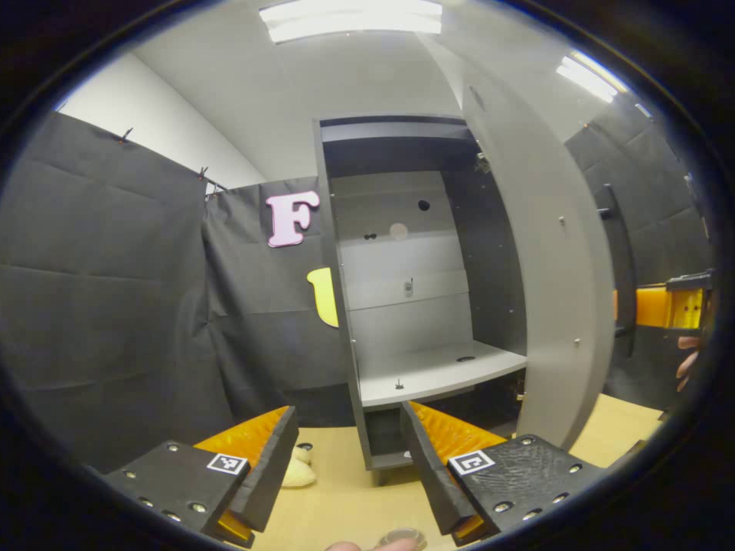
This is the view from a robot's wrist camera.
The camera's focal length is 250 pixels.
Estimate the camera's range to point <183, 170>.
257 millimeters

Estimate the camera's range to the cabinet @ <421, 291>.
204 millimeters

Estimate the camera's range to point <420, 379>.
136 millimeters

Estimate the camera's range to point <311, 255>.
330 millimeters

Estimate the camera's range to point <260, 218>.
329 millimeters

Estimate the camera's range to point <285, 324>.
287 millimeters

